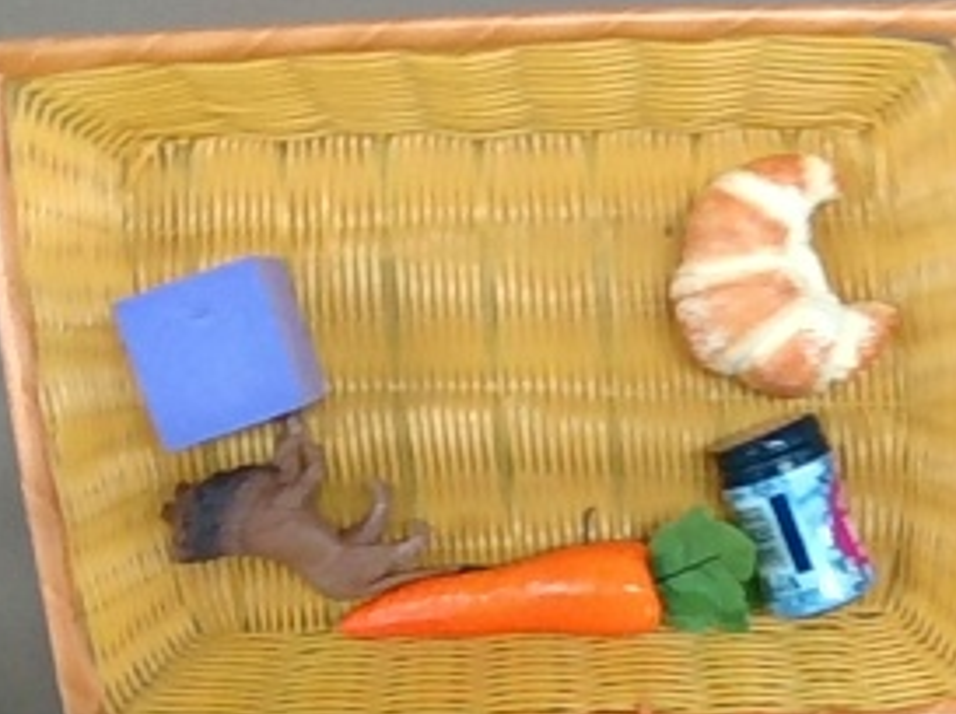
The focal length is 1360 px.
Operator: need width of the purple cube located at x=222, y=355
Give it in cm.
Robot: I'd say 6.7 cm.
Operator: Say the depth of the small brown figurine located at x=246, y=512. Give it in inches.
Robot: I'd say 22.2 in.
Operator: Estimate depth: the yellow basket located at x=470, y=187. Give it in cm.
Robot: It's 57.2 cm away.
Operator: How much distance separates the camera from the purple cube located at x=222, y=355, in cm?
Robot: I'd estimate 52.3 cm.
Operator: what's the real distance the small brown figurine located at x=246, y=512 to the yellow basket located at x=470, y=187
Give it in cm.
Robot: About 16.6 cm.
